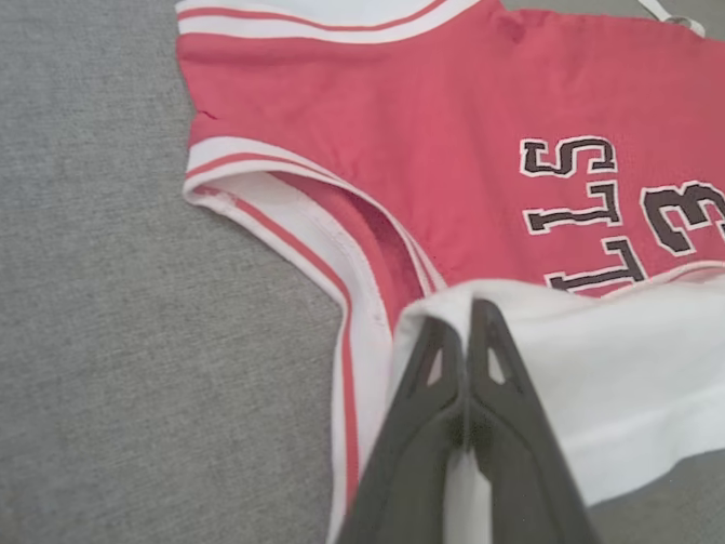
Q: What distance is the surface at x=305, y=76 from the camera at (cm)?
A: 22.4 centimeters, roughly.
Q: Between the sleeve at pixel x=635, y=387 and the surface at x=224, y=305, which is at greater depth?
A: The surface at x=224, y=305 sits farther back.
